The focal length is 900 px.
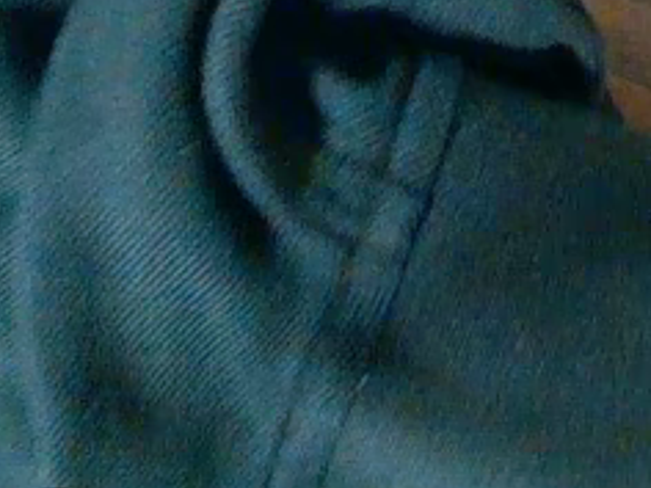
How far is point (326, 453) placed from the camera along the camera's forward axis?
0.462 ft

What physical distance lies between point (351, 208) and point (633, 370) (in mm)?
49

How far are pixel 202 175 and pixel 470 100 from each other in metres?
0.04

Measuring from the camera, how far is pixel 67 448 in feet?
0.48

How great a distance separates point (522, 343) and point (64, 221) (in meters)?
0.07

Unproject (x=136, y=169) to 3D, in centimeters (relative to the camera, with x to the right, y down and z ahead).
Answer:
(-2.8, -1.1, 13.8)

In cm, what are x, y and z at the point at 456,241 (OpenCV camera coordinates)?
(2.0, 0.0, 13.1)

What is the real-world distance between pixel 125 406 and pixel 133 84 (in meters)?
0.05

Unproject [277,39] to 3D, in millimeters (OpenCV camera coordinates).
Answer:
(-7, -30, 131)

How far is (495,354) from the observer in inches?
5.26

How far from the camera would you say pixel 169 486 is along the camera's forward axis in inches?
5.77

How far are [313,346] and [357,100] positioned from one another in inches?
1.48

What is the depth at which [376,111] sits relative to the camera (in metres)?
0.13

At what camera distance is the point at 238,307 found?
0.14m

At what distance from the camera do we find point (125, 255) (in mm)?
140

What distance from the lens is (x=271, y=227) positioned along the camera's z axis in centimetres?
13.6

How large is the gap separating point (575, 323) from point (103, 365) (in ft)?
0.24

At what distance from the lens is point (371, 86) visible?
13.2cm
